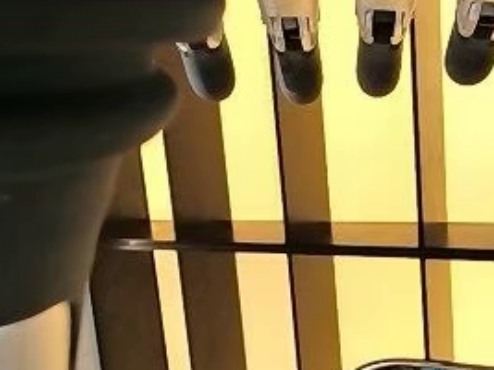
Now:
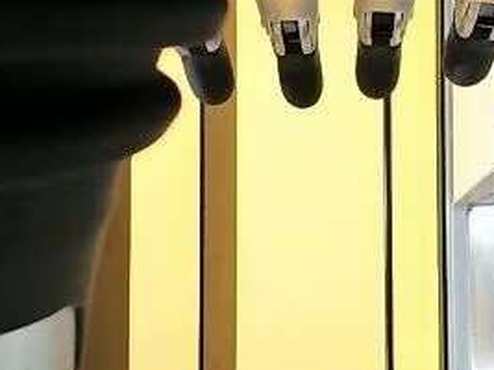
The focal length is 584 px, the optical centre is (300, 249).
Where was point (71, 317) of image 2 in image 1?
on the gripper
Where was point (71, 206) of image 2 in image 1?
on the gripper
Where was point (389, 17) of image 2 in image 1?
on the gripper
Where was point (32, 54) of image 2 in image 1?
on the gripper
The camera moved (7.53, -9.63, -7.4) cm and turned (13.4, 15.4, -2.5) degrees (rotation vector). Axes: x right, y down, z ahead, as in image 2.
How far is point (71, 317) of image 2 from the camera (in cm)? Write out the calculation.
Same point in image 1: it moves with the camera, so can't triangulate
Estimated depth: about 7.3 cm
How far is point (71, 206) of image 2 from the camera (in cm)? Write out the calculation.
Same point in image 1: it moves with the camera, so can't triangulate
Estimated depth: about 6.3 cm
